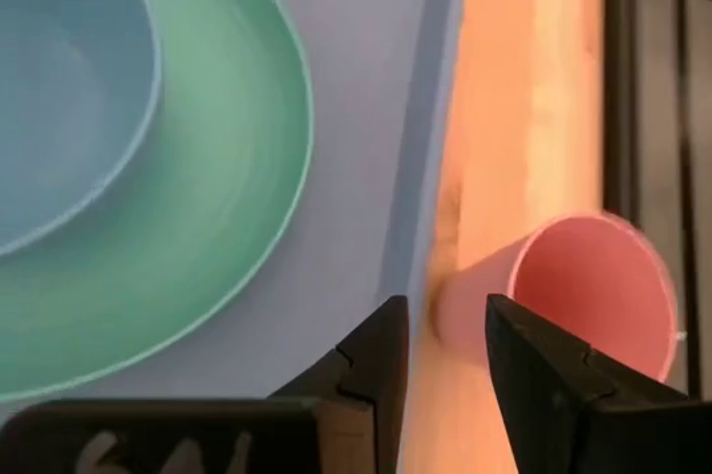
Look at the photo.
- Does the pink cup lie on the left-hand or right-hand side of the gripper? Use a full sentence.
- Compared with the jaws, the pink cup is off to the right.
- how far forward must the claw go to be level with the pink cup
Use a full sentence.
- Along the gripper's pointing direction, the pink cup lies ahead of the fingertips by 8.8 cm.
